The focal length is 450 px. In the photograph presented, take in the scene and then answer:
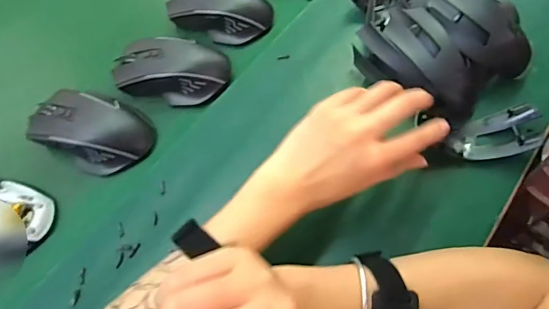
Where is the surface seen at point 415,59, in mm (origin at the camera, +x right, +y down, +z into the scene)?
(136, -91, 404)

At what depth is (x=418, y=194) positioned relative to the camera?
407 mm

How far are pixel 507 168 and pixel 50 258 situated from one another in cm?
42.2

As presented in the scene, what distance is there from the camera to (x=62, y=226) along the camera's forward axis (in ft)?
1.49

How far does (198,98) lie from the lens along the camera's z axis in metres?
0.48

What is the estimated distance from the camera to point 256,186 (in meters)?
0.34

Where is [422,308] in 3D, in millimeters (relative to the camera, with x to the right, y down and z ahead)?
(122, 125, 359)

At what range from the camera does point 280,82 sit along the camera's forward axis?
18.77 inches

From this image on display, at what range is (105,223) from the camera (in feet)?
1.45

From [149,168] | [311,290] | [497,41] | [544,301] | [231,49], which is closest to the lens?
[311,290]

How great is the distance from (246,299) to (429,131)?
19.9cm

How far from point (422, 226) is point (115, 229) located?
0.911 feet

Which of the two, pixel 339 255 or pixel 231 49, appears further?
pixel 231 49

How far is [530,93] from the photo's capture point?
424mm

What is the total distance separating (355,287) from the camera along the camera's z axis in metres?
0.30

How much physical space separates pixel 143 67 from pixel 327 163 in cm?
24.6

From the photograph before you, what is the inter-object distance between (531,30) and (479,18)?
0.382ft

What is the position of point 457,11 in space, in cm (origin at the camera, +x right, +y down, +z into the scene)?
(18.2, -14.2, 40.9)

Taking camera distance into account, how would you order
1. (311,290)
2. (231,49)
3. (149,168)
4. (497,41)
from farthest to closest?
(231,49)
(149,168)
(497,41)
(311,290)

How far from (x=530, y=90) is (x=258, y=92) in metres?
0.29

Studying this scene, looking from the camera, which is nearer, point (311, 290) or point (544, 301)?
point (311, 290)

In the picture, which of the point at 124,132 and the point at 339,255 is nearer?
the point at 339,255

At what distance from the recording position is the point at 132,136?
0.47 meters
